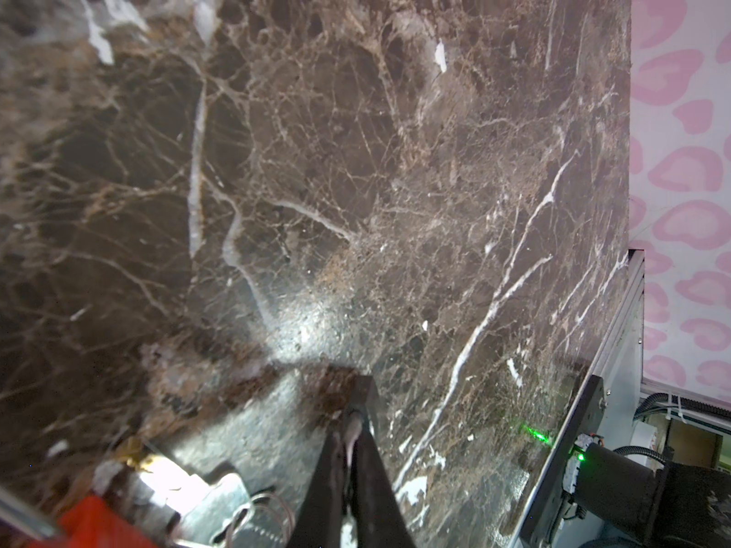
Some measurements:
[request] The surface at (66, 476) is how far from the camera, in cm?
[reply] 7.4 cm, roughly.
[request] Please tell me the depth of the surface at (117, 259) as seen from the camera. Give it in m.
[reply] About 0.075 m from the camera.
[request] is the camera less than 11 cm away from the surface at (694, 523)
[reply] No.
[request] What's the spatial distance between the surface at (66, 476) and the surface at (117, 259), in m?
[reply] About 0.054 m.
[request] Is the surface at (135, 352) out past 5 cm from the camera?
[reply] Yes.
